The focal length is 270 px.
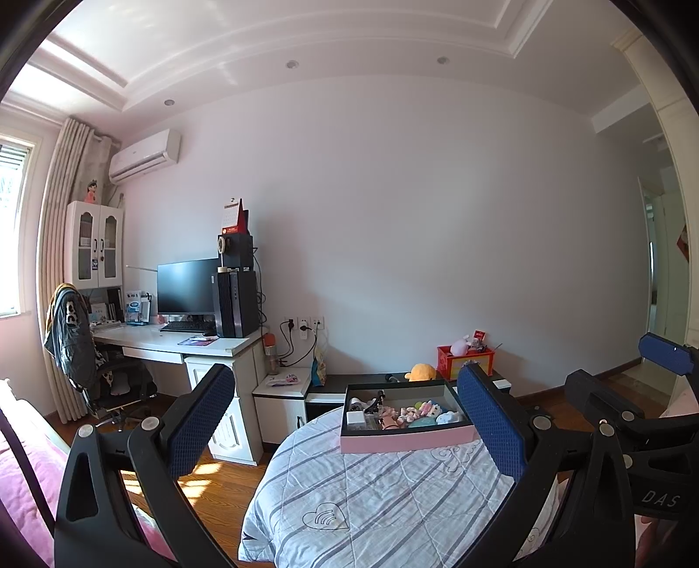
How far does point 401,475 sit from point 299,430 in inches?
10.76

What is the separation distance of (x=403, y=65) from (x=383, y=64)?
15.0cm

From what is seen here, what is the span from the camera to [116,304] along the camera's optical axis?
1.760 m

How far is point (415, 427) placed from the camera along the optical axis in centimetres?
46.6

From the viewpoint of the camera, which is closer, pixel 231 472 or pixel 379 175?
pixel 231 472

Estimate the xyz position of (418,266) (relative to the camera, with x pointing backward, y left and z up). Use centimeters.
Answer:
(-164.2, -47.0, 13.6)

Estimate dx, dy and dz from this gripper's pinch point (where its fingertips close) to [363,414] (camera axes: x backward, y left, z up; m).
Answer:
(-0.404, -0.043, -0.238)

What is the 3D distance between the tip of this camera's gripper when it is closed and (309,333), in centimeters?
158.3

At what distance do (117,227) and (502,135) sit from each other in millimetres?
3310

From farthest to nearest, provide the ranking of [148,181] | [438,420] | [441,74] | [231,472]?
[148,181] → [441,74] → [231,472] → [438,420]

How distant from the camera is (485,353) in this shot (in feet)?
4.701

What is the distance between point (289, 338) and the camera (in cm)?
168.8

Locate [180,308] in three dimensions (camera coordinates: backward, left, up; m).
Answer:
(-1.576, 1.101, -0.139)

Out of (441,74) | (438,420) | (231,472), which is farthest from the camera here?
(441,74)

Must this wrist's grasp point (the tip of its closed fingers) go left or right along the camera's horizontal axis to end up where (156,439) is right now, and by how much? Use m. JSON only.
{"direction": "left", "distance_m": 0.059}

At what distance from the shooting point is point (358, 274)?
166.5cm

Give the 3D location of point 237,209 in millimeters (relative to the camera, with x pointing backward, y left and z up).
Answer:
(-1437, 619, 455)

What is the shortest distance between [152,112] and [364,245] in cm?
222.4

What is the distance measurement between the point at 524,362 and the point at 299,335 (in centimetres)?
165.0

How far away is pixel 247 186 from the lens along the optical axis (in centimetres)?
169.2

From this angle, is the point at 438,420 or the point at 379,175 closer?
the point at 438,420

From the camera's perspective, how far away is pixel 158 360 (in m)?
1.196

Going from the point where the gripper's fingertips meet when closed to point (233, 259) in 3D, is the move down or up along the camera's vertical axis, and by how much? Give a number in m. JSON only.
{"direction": "up", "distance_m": 0.197}

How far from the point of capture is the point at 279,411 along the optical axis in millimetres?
1336

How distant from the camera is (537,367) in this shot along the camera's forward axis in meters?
1.616

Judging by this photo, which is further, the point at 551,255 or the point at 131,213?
the point at 131,213

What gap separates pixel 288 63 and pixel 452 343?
2267 mm
